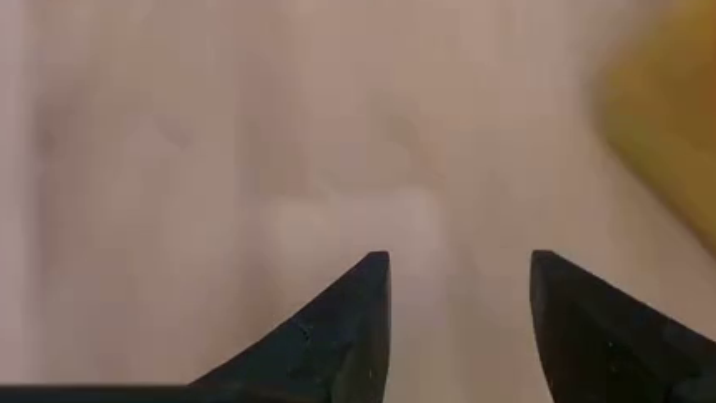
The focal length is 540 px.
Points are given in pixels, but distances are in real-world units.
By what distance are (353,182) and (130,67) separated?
6.0 centimetres

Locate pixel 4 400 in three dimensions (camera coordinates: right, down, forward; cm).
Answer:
(-2.3, 1.3, 3.8)

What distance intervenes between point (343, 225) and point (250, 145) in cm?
3.0

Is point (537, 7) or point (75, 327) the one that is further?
point (537, 7)

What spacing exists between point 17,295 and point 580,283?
115 millimetres

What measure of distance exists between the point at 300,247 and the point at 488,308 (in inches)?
1.91

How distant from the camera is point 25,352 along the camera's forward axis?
121mm

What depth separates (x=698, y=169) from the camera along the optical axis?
13.5cm

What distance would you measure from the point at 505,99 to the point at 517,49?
0.016 m

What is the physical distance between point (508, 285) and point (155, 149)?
0.091 m

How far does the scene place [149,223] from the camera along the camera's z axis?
0.128 meters

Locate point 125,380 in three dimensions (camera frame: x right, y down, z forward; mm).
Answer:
(-49, 38, 122)

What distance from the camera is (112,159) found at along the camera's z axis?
0.130 metres

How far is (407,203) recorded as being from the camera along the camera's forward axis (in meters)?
0.135

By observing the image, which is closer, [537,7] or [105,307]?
[105,307]

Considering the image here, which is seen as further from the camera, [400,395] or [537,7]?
[537,7]

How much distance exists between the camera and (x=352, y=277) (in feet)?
0.304

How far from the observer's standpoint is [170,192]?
0.130 meters

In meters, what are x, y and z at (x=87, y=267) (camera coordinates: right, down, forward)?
(-0.059, 0.014, 0.126)

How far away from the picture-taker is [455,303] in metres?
0.132

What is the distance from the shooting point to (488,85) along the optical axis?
0.143m
